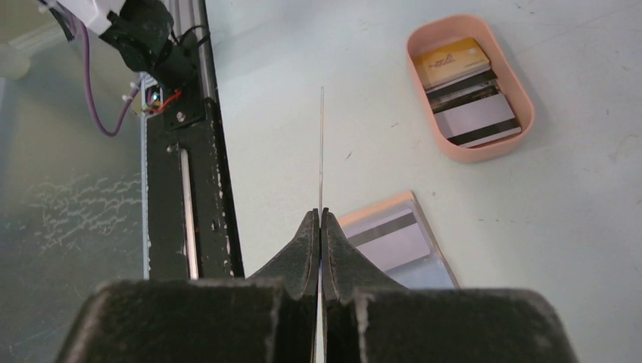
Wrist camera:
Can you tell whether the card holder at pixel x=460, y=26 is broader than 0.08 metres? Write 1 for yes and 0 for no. 1
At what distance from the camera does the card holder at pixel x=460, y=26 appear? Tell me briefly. 0.421 metres, roughly.
